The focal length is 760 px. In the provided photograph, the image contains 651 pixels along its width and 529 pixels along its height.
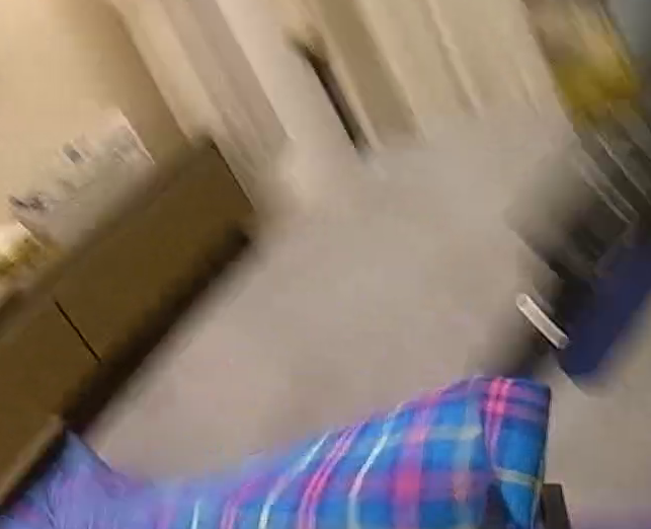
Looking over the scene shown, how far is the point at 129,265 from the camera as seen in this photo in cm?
158.9

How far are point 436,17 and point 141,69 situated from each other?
0.786 metres

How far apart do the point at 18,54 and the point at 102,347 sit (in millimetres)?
781

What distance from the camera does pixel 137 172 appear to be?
1.837 metres

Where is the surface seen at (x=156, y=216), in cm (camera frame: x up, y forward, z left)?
(10.8, 164.4, 37.3)

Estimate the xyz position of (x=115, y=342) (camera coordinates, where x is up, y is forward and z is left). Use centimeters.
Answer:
(-15.0, 154.8, 44.2)

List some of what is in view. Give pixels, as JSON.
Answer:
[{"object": "plaid garment", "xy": [354, 486]}]

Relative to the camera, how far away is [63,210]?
172.3 cm

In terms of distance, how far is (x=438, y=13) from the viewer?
1.737 metres

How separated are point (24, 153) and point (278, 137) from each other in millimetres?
629

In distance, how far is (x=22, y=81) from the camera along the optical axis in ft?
5.745

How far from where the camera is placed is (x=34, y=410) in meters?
1.413

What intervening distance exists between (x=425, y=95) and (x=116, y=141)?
0.770m

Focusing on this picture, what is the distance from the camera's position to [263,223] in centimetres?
189.9

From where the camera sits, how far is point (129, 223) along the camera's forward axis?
159.8 centimetres
